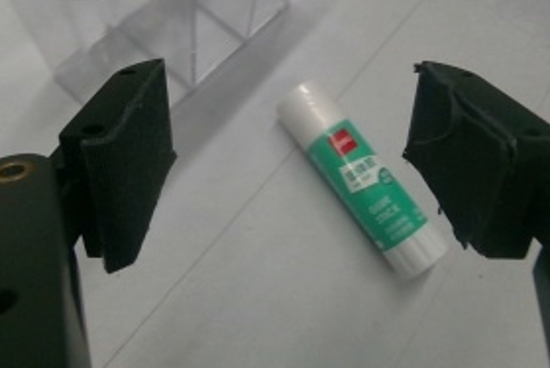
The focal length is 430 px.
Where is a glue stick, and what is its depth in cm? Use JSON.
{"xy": [380, 205], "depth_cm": 18.2}
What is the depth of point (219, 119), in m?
0.213
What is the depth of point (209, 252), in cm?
18.6
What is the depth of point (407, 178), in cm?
21.5
